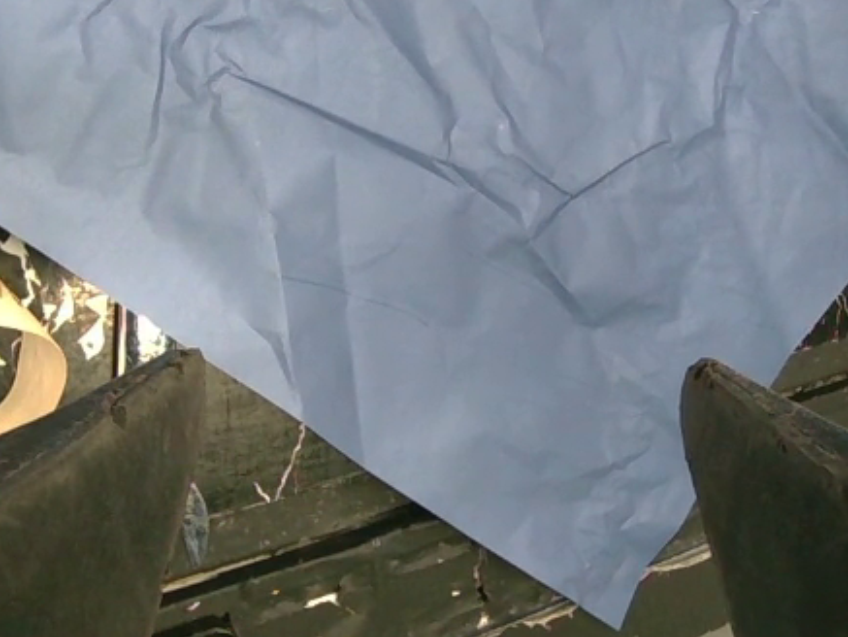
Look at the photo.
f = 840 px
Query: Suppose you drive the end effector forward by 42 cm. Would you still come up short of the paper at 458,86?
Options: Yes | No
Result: No
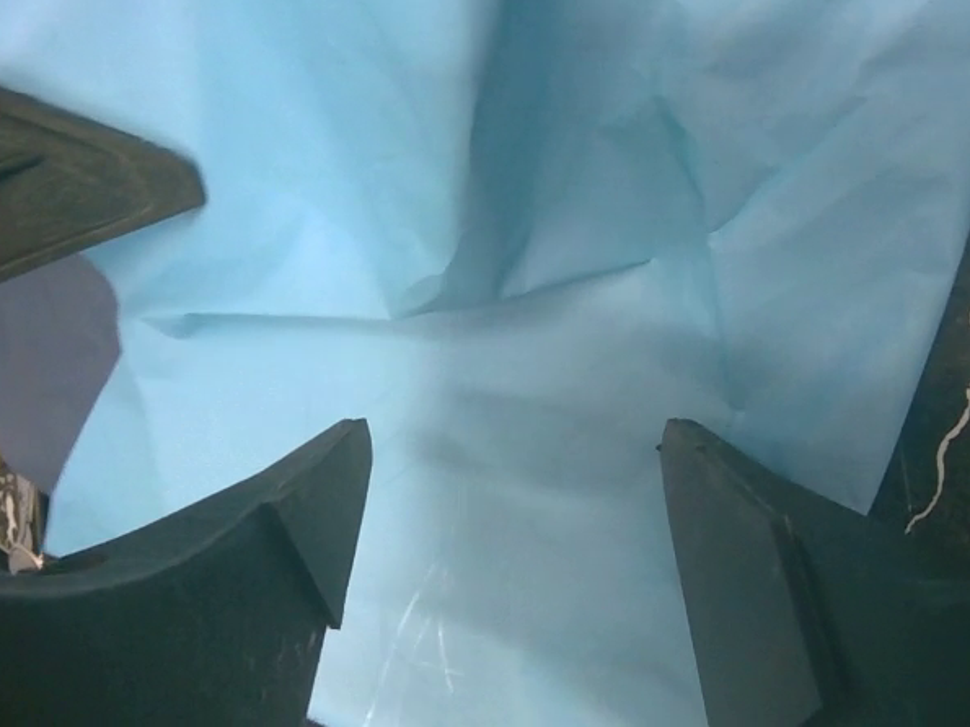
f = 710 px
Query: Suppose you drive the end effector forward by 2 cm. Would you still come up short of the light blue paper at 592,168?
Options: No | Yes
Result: Yes
